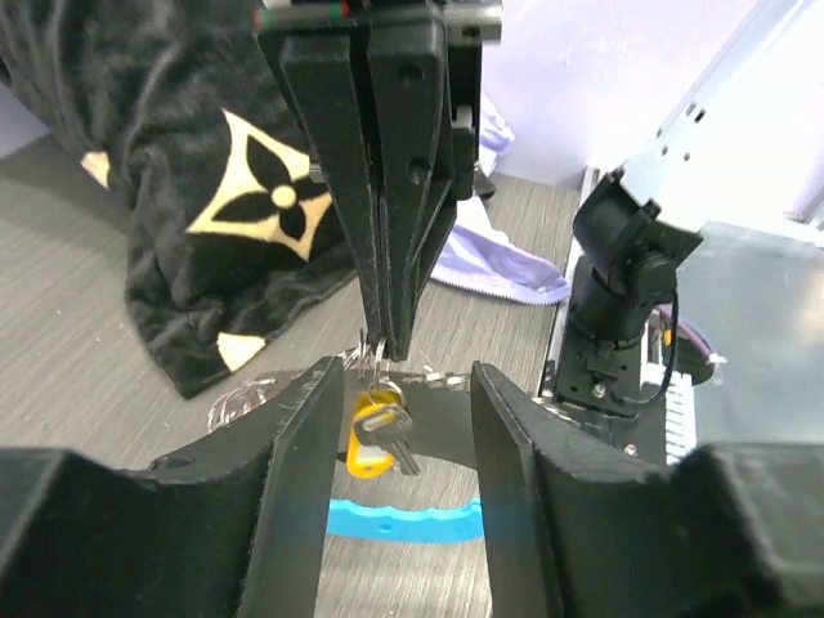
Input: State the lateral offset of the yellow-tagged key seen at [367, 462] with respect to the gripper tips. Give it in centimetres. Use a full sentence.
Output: Centering the tool tip on the yellow-tagged key seen at [367, 462] calls for a sideways translation of 1.6cm to the left.
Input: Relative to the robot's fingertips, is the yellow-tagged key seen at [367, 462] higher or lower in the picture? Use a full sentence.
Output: In the picture, the yellow-tagged key seen at [367, 462] appears lower than the robot's fingertips.
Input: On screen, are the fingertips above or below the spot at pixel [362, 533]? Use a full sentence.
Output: In the photo, the fingertips are above the spot at pixel [362, 533].
